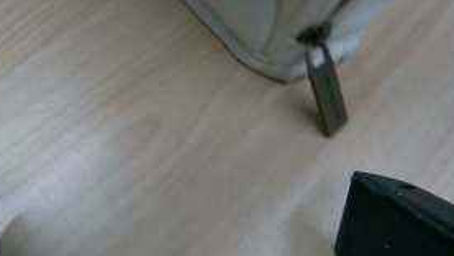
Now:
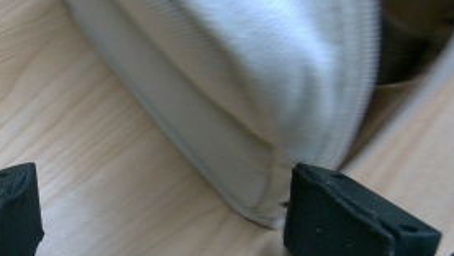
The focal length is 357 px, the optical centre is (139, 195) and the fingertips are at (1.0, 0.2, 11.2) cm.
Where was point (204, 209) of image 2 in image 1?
[206, 52]
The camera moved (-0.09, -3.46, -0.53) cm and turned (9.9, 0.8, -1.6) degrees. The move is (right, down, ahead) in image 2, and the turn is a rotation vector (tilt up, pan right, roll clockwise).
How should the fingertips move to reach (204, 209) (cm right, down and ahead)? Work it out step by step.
Same point in image 1: (206, 52)
Lens distortion: small
Without the rotation = (206, 52) rotated by (-9.9, -0.8, 1.6) degrees = (200, 122)
Parallax in y = 122 − 209 = -87 px
Pixels from centre = 122 − 195 = -73 px
Depth = (focal length × move down − pixels from centre × move ahead) / parallax = (357 × (-3.46) − (-73) × (-0.53)) / (-87) = (-1235.22 − 38.69) / (-87) = -1273.91 / (-87) = 14.6 cm
Right of the camera = (x − centre x) × depth / focal length = (204 − 139) × 14.6 / 357 = 2.7 cm
Down from the camera = (y − centre y) × depth / focal length = (209 − 195) × 14.6 / 357 = 0.6 cm
Offset = (right, down, depth) − fingertips = (2.7, 0.6, 14.6) − (1.0, 0.2, 11.2) = (1.7, 0.4, 3.4) cm
Between the fingers? no
